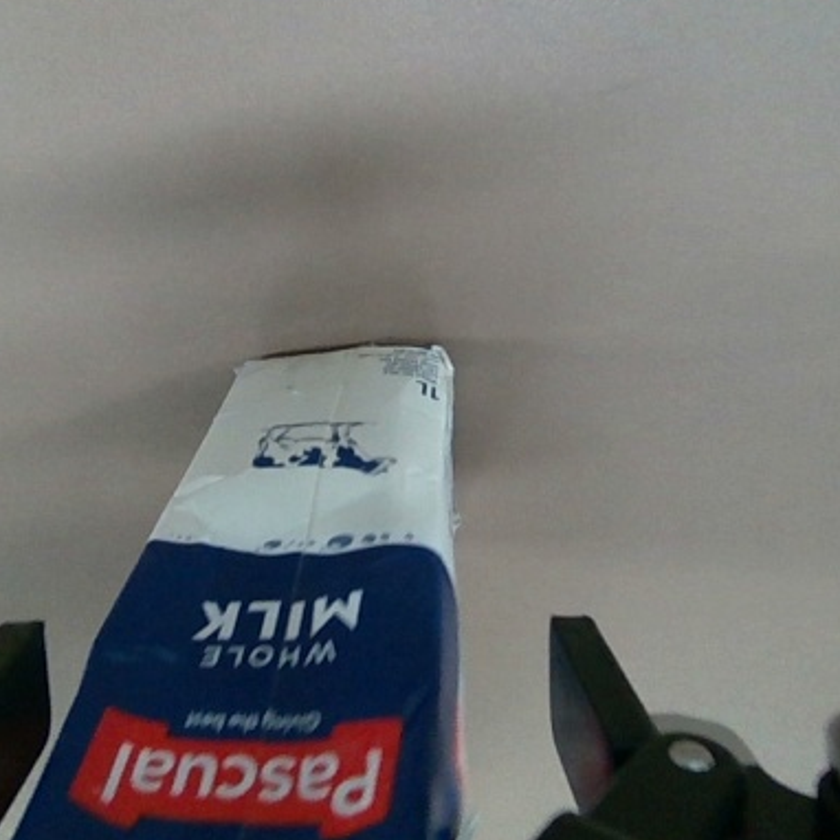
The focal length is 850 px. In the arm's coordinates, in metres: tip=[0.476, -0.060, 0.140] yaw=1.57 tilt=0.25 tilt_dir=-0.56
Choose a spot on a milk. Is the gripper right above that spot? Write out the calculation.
Milk: at (317, 564)
Where the gripper would land: (375, 361)
Offset right in the picture ≈ 0.003 m
Offset up in the picture ≈ 0.012 m, ignoring height (the point only appears below the landing spot because of the viewpoint)
Picture right, in the arm's axes = (cos(yaw), sin(yaw)) = (cos(1.57), sin(1.57)) = (0.001, 1.000)
Picture up, in the arm's axes = (-sin(yaw), cos(yaw)) = (-1.000, 0.001)
Move = offset right × picture right + offset up × picture up = 0.003 × (0.001, 1.000) + 0.012 × (-1.000, 0.001) = (-0.012, 0.003) m
New position = tip + move = (0.476, -0.060) + (-0.012, 0.003) = (0.464, -0.057) m
Length of the move = √((-0.012)² + 0.003²) = 0.012 m
Lined up (within 0.02 m)? 0.012 < 0.02, so yes
